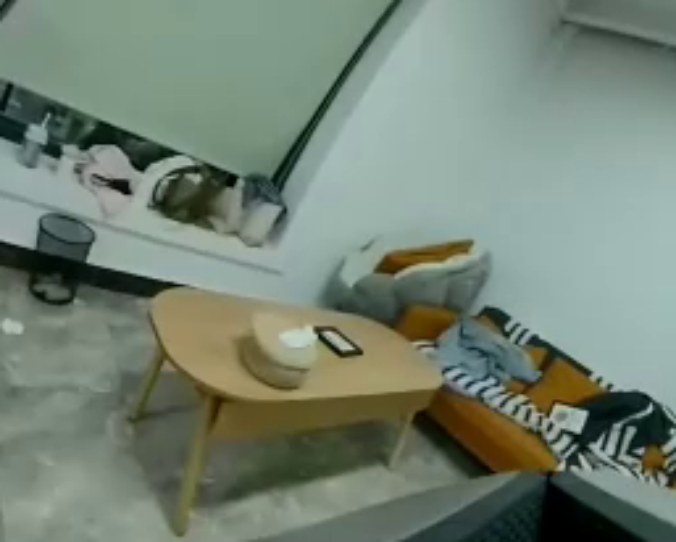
- the spot at pixel column 180, row 335 depth value: 3 ft.
- far object the spot at pixel column 251, row 445 vs the spot at pixel column 616, row 53: The spot at pixel column 616, row 53.
- the spot at pixel column 616, row 53 / the spot at pixel column 174, row 198 distance: 9 ft.
- nearer item, the spot at pixel column 211, row 248 vs the spot at pixel column 377, row 448: The spot at pixel column 377, row 448.
